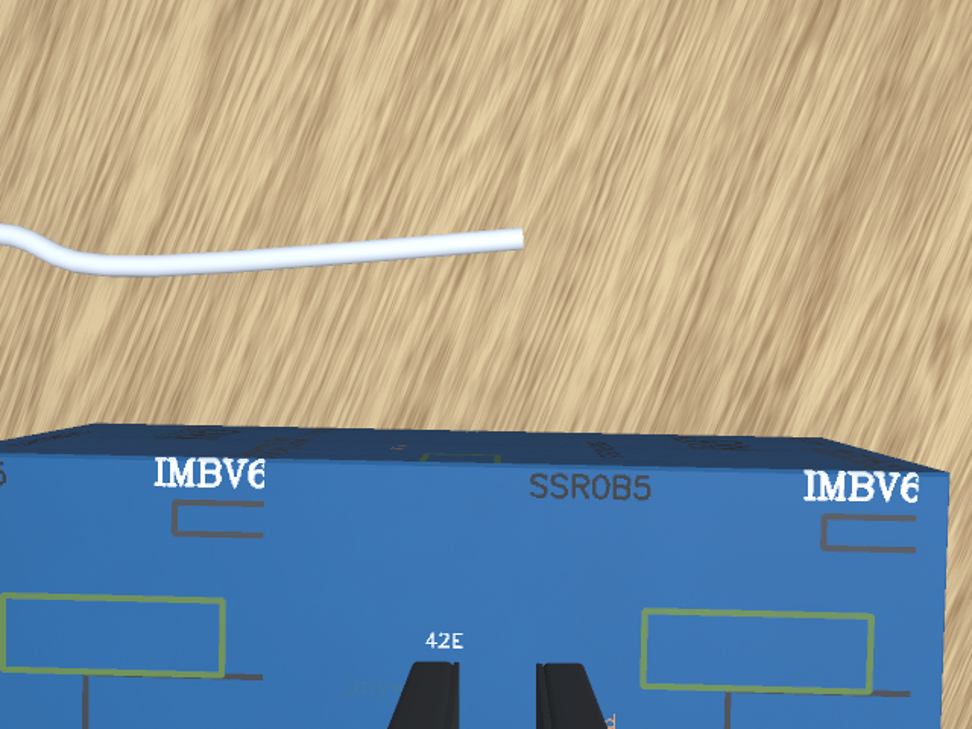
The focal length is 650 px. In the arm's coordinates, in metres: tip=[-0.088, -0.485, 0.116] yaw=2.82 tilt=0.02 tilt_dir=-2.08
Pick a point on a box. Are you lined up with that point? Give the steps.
Box: pixel (467, 571)
Going straight down, the gripper lands at: (497, 607)
Offset right in the image ≈ -0.006 m
Offset up in the image ≈ 0.008 m
Image right, in the arm's axes = (cos(yaw), sin(yaw)) = (cos(2.82), sin(2.82)) = (-0.949, 0.316)
Image up, in the arm's axes = (-sin(yaw), cos(yaw)) = (-0.316, -0.949)
Move = offset right * image right + offset up * image up = -0.006 * (-0.949, 0.316) + 0.008 * (-0.316, -0.949) = (0.003, -0.009) m
New position = tip + move = (-0.088, -0.485) + (0.003, -0.009) = (-0.085, -0.494) m
Distance to move = sqrt(0.003^2 + (-0.009)^2) = 0.009 m
Lined up (within 0.02 m)? 0.009 < 0.02, so yes
